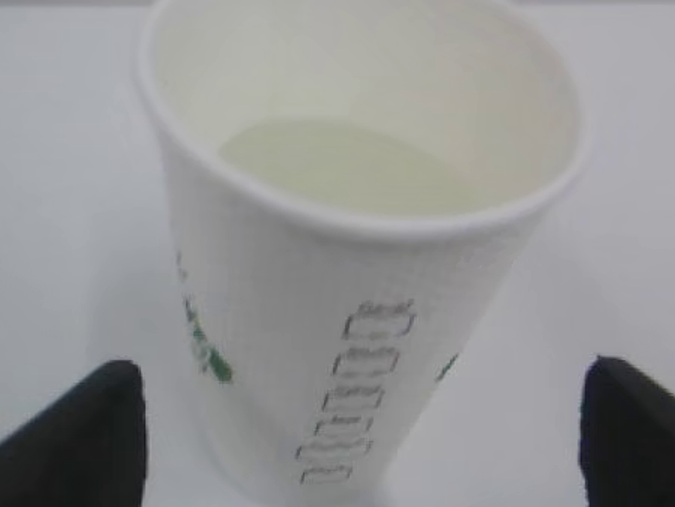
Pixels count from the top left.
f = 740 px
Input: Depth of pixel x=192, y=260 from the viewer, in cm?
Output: 13.6 centimeters
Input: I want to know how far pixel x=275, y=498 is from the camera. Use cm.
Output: 19.5 centimeters
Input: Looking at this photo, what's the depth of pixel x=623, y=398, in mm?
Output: 99 millimeters
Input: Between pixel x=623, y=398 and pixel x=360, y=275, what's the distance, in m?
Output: 0.041 meters
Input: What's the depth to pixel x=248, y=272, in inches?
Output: 4.9 inches
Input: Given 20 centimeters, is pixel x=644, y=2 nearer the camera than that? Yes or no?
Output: no
